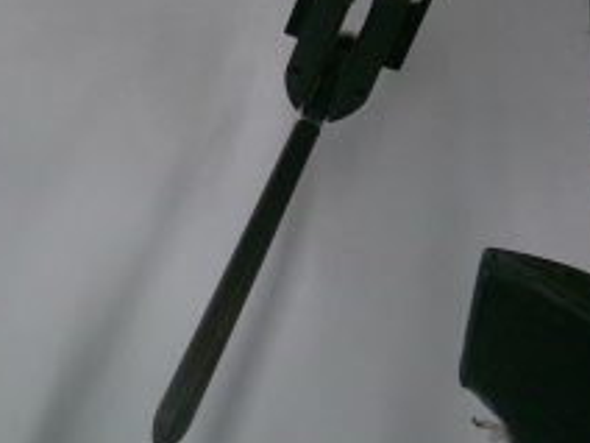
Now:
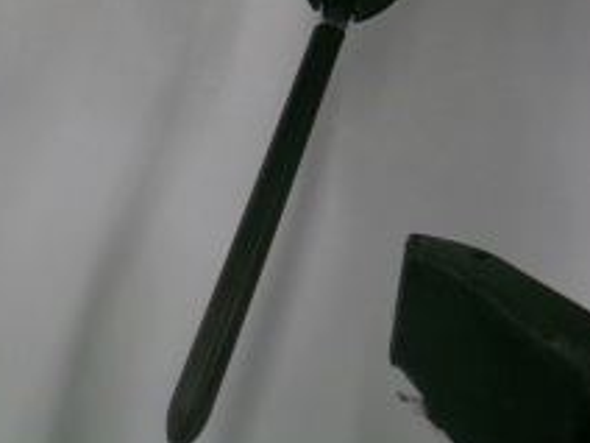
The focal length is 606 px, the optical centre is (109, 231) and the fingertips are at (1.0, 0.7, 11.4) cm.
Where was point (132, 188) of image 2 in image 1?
[133, 253]
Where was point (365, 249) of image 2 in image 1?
[338, 312]
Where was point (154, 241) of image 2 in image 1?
[151, 300]
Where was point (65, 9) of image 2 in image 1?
[83, 100]
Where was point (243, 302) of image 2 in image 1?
[224, 333]
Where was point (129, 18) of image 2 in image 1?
[141, 111]
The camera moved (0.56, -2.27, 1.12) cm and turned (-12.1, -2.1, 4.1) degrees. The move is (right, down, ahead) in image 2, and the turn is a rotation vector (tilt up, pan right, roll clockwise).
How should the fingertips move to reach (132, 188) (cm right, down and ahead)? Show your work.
Match in image 1: (133, 253)
Lens distortion: small
Corrected for the turn = (133, 253) rotated by (12.1, 2.1, -4.1) degrees = (153, 121)
Shift in y = 121 - 188 = -67 px
Pixels from centre = 121 - 231 = -110 px
Depth = (focal length · move down - pixels from centre · move ahead) / shift = (606 · (-2.27) - (-110) · 1.12) / (-67) = (-1375.62 - (-123.2)) / (-67) = -1252.42 / (-67) = 18.7 cm
Right of the camera = (x - centre x) · depth / focal length = (132 - 109) · 18.7 / 606 = 0.7 cm
Down from the camera = (y - centre y) · depth / focal length = (188 - 231) · 18.7 / 606 = -1.3 cm
Offset = (right, down, depth) - fingertips = (0.7, -1.3, 18.7) - (1.0, 0.7, 11.4) = (-0.3, -2.0, 7.3) cm
Would the fingertips close on that exact spot? no
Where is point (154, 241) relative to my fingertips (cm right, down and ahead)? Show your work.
Match in image 1: (151, 300)
Lens distortion: small
Corrected for the turn = (151, 300) rotated by (12.1, 2.1, -4.1) degrees = (174, 168)
Shift in y = 168 - 241 = -73 px
Pixels from centre = 168 - 231 = -63 px
Depth = (focal length · move down - pixels from centre · move ahead) / shift = (606 · (-2.27) - (-63) · 1.12) / (-73) = (-1375.62 - (-70.56)) / (-73) = -1305.06 / (-73) = 17.9 cm
Right of the camera = (x - centre x) · depth / focal length = (154 - 109) · 17.9 / 606 = 1.3 cm
Down from the camera = (y - centre y) · depth / focal length = (241 - 231) · 17.9 / 606 = 0.3 cm
Offset = (right, down, depth) - fingertips = (1.3, 0.3, 17.9) - (1.0, 0.7, 11.4) = (0.3, -0.4, 6.5) cm
Would the fingertips close on that exact spot? no
